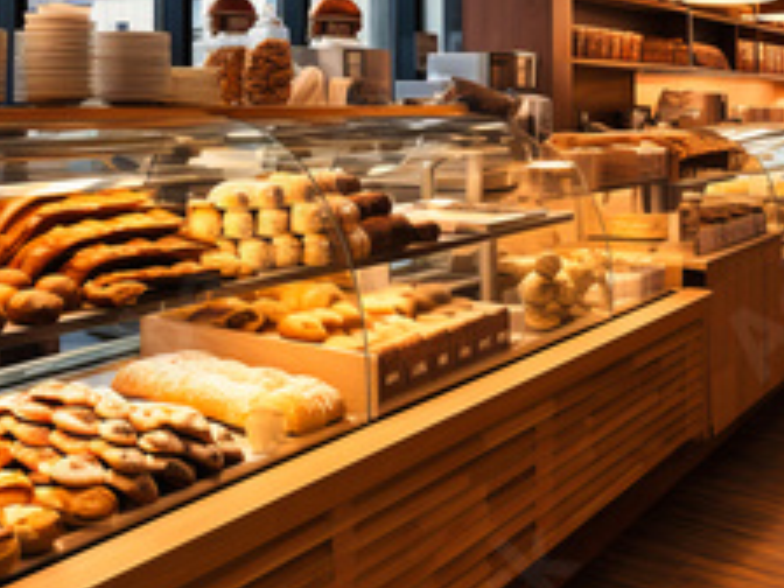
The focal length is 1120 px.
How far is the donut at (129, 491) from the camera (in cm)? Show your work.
Edges: (106, 484), (157, 488)
Actual size ≈ 8.9 cm
Apparent size = √((157 − 106)² + (488 − 484)²) = 51 px
Distance from the camera = focal length × actual size ÷ apparent size = 1120 × 8.9 ÷ 51 = 195.5 cm
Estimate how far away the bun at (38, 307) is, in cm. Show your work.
Edges: (5, 307), (64, 307)
Actual size ≈ 10.5 cm
Apparent size = 64 − 5 = 59 px
Distance from the camera = focal length × actual size ÷ apparent size = 1120 × 10.5 ÷ 59 = 199.3 cm
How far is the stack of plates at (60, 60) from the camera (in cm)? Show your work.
Edges: (55, 3), (55, 104)
Actual size ≈ 20.4 cm
Apparent size = 104 − 3 = 101 px
Distance from the camera = focal length × actual size ÷ apparent size = 1120 × 20.4 ÷ 101 = 226.2 cm
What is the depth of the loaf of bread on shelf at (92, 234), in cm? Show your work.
Edges: (10, 266), (173, 213)
Actual size ≈ 34.4 cm
Apparent size = √((173 − 10)² + (266 − 213)²) = 171 px
Distance from the camera = focal length × actual size ÷ apparent size = 1120 × 34.4 ÷ 171 = 225.3 cm
